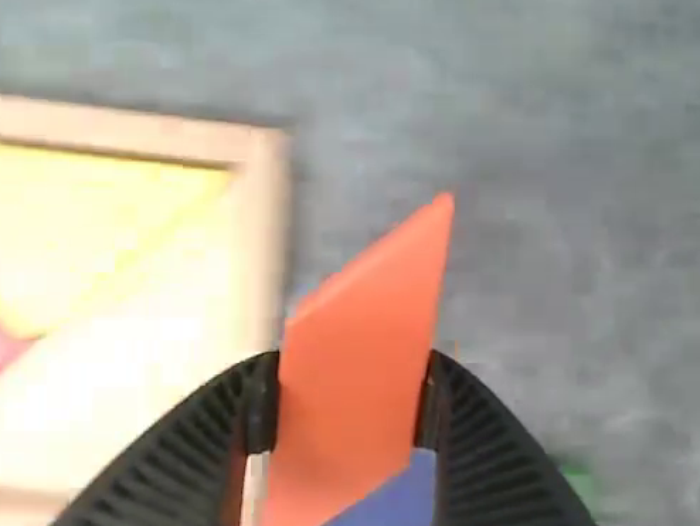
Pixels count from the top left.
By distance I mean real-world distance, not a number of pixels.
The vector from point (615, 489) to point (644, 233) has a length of 7.5 cm.
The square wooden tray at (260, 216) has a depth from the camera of 16.2 cm.
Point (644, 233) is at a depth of 17.6 cm.
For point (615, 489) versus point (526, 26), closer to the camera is point (526, 26).
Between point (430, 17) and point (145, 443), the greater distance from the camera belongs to point (430, 17).
